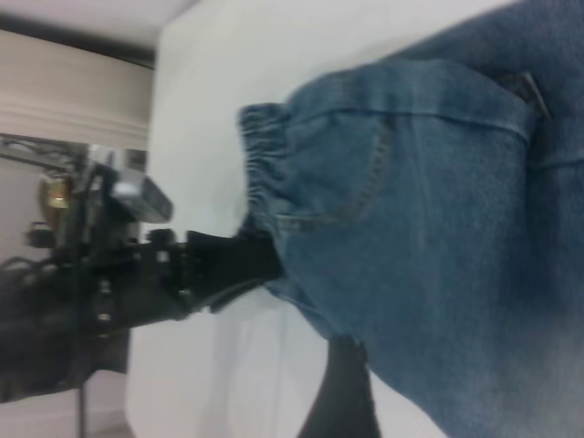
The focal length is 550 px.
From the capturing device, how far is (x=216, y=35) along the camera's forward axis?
0.62 metres

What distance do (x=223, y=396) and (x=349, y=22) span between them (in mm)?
349

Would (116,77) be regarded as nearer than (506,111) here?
No

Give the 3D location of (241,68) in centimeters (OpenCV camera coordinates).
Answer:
(-4.5, -15.4, 55.2)

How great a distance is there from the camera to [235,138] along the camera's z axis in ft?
1.80

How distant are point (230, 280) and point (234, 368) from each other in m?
0.18

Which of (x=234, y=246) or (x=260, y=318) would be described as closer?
(x=234, y=246)

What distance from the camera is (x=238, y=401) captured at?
0.49 metres

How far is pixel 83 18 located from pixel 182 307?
601 millimetres

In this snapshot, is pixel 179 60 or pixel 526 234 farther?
pixel 179 60

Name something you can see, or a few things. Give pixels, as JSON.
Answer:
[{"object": "waistband", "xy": [259, 174]}]

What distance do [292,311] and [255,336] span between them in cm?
6.6

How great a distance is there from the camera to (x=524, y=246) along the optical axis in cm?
23.9

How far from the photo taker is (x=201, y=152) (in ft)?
2.08

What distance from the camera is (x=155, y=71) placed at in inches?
32.56

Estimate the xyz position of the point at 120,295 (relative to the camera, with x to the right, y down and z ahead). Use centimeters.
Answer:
(-9.7, 4.2, 32.6)

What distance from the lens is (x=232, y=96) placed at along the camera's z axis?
56.8 cm

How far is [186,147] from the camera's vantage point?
68.2 cm
